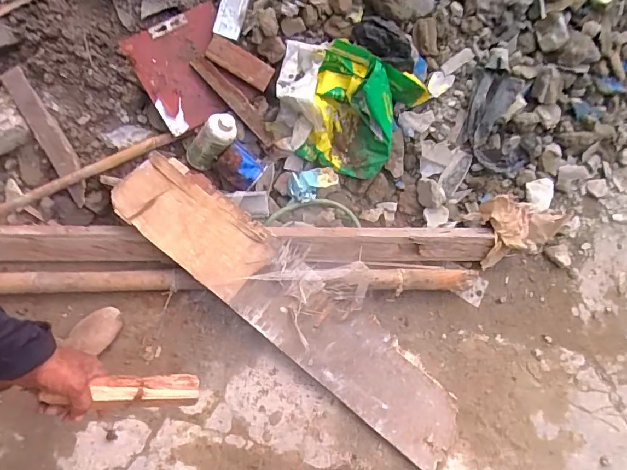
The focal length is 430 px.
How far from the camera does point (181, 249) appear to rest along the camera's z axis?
117.4 centimetres

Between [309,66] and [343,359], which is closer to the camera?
[343,359]

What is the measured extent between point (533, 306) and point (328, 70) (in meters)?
0.937

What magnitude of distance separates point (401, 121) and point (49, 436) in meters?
1.297

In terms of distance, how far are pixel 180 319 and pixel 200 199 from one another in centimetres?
34.5

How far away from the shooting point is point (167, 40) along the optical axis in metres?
1.273

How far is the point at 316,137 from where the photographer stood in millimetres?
1305

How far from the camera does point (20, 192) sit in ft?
4.232

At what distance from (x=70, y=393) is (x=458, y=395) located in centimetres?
99.8

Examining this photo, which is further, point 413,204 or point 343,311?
point 413,204

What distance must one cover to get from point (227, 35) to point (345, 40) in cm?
35.7

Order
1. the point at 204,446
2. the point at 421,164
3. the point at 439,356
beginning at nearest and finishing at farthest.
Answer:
the point at 204,446
the point at 439,356
the point at 421,164

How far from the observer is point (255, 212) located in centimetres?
129.7

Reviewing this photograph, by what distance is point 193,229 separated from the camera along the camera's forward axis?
1187 mm

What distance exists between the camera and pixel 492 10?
4.284 ft

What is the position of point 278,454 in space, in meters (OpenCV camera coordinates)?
(-0.091, 0.566, 1.111)

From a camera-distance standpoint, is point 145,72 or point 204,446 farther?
point 145,72

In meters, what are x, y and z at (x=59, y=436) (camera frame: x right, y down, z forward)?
(-0.640, 0.509, 1.088)

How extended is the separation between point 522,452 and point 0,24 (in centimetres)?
186.6

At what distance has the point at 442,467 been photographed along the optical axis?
3.654ft

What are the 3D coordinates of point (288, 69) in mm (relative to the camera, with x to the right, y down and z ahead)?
(-74, -492, 1286)

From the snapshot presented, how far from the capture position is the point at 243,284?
1.163 m

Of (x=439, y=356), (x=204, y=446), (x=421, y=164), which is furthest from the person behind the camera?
(x=421, y=164)
